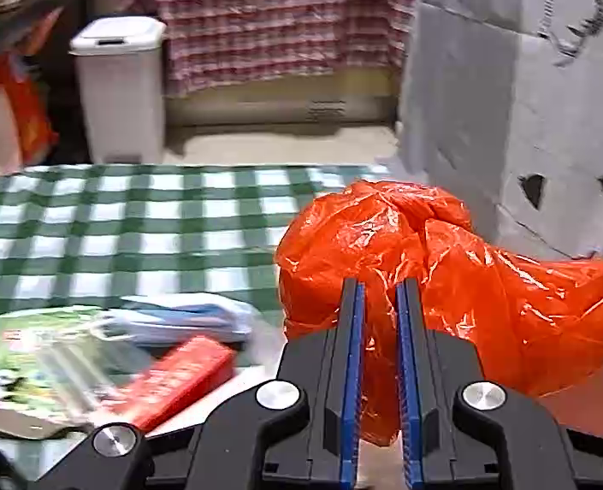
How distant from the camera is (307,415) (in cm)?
8.2

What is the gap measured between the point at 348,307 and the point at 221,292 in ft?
1.100

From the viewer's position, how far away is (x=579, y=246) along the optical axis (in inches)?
26.72

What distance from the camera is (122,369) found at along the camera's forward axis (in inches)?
13.32

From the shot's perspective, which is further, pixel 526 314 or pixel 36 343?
pixel 36 343

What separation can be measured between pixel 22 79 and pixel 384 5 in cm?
89.3

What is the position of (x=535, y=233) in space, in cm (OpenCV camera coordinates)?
(36.7, -1.2, 77.3)

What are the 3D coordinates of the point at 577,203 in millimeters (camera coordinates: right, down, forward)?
(385, -49, 665)

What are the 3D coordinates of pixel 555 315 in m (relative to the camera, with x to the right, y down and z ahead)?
(0.066, 0.021, 0.128)

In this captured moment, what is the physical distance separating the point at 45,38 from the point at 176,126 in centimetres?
50.4

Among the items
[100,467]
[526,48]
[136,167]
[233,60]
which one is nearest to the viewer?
[100,467]

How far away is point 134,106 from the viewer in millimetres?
1084

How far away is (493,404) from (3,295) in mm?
443

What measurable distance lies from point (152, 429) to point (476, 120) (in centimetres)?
81.7

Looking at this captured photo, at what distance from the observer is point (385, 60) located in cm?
133.8

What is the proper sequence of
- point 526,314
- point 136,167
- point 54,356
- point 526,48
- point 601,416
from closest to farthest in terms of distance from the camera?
point 526,314, point 54,356, point 601,416, point 136,167, point 526,48

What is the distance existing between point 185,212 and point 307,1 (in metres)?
0.887

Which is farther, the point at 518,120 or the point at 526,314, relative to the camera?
the point at 518,120

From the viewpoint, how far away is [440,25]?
1.029m

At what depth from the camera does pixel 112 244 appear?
0.479 metres

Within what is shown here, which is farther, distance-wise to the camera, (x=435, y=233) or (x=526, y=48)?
(x=526, y=48)

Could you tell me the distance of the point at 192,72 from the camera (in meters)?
1.230

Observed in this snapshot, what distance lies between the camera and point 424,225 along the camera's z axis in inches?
5.76
